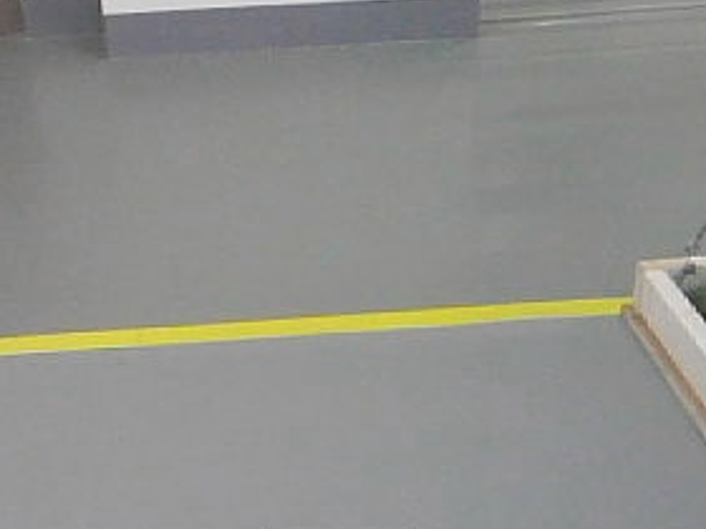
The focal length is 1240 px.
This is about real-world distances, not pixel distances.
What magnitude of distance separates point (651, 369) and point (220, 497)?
2.173 ft

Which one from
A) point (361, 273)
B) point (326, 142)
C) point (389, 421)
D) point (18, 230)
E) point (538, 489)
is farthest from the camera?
point (326, 142)

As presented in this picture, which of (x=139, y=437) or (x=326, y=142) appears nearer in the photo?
(x=139, y=437)

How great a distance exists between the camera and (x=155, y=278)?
2070mm

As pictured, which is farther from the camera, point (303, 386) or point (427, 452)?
point (303, 386)

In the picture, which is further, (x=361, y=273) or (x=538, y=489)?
(x=361, y=273)

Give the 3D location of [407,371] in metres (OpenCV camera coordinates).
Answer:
(0.078, 0.155, 1.809)

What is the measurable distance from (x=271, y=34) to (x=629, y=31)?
88.8cm

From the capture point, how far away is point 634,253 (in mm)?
2138

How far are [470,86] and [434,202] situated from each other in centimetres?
63.4

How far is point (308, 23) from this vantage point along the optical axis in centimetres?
316.6

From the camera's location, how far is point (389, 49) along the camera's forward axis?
3.143 m

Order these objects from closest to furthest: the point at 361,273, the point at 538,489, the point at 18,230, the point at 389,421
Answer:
the point at 538,489, the point at 389,421, the point at 361,273, the point at 18,230

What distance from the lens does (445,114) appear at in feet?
8.963

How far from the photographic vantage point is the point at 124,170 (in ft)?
8.162

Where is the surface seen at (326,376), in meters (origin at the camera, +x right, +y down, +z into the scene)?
(-0.038, 0.162, 1.796)

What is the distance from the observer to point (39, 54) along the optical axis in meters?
3.168

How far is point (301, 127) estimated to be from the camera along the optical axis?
2.671 metres

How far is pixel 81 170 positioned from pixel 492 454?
3.972ft

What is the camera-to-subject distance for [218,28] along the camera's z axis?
3.139 meters

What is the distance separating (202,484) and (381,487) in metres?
0.227

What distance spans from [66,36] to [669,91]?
60.74 inches

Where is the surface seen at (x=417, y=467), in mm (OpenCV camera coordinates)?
(82, 260, 1600)
